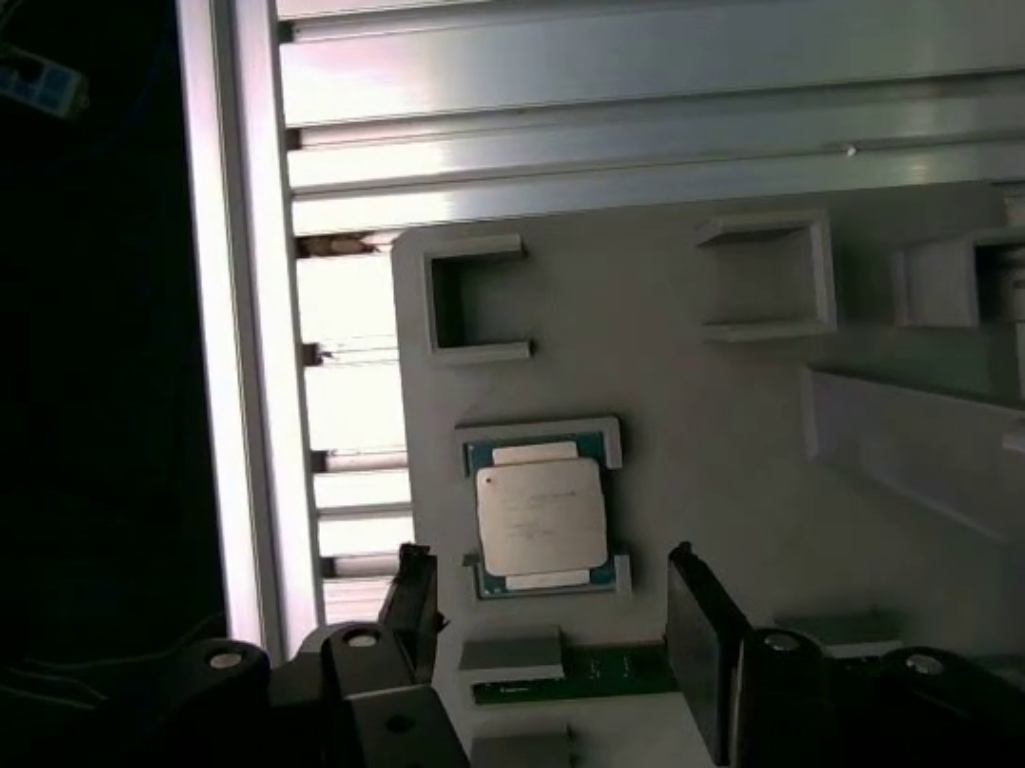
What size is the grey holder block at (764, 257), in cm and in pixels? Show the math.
True size ~ 3.9 cm
Edges: (761, 213), (771, 338)
Apparent size = sqrt((771 - 761)**2 + (338 - 213)**2) = 125 px
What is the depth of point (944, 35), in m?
0.266
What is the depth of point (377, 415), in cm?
27.8
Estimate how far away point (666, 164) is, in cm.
27.2
